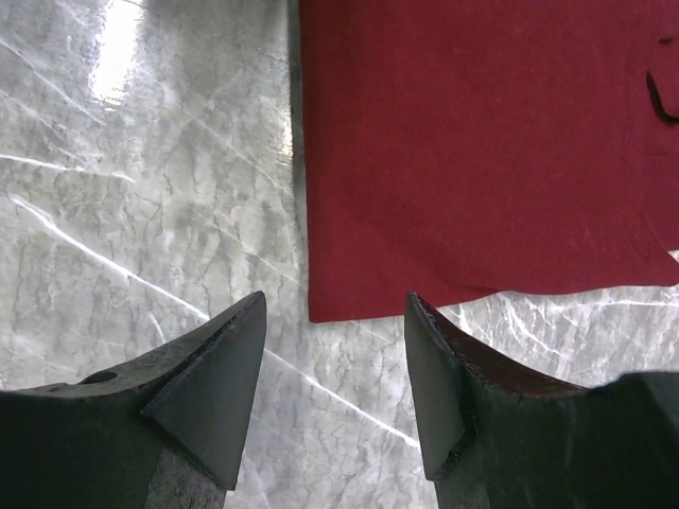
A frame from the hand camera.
What is the true 3D distance from the point at x=72, y=371 to the point at x=291, y=449 (inches)? Round it.
5in

What's the camera depth reading for the point at x=336, y=241 (inches)? Round it.
9in

So how far is the point at x=659, y=269 from the point at x=336, y=241 (inches)? Round it.
9in

How far back from the lens is the point at x=291, y=449 (inches)? Round it.
9in

Answer this for the image: the point at x=659, y=269 closer to the camera than the point at x=72, y=371?
no

What depth does the camera see the point at x=308, y=226 at (inches)? Round it.
9in

